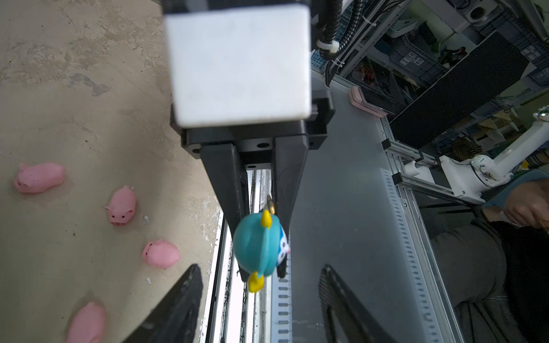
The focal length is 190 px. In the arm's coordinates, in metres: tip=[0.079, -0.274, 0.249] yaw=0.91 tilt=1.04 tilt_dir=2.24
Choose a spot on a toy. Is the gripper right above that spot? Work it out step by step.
Toy: at (261, 249)
Spot straight below the gripper: (262, 276)
Error right in the picture ≈ -0.005 m
Error up in the picture ≈ 0.009 m
Picture right, in the arm's axes = (cos(yaw), sin(yaw)) = (cos(0.91), sin(0.91)) = (0.614, 0.790)
Picture up, in the arm's axes = (-sin(yaw), cos(yaw)) = (-0.790, 0.614)
Move = error right × picture right + error up × picture up = -0.005 × (0.614, 0.790) + 0.009 × (-0.790, 0.614) = (-0.010, 0.002) m
Target = tip + move = (0.079, -0.274) + (-0.010, 0.002) = (0.069, -0.272) m
Length of the move = √((-0.010)² + 0.002²) = 0.010 m
Lined up (within 0.02 m)? 0.010 < 0.02, so yes
